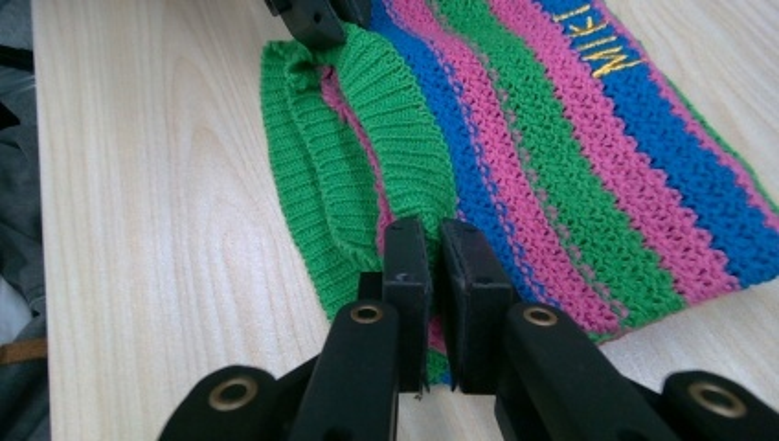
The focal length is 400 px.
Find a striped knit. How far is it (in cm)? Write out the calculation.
Position in the image: (491, 113)
Endpoints: (274, 169), (748, 169)
Size in pixels = 748 - 274 = 474 px
Physical size ≈ 13.5 cm
Distance = focal length · physical size / size in pixels = 400 · 13.5 / 474 = 11.4 cm
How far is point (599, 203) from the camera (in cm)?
9.5
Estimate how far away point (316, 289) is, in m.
0.124
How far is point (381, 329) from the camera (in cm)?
6.4
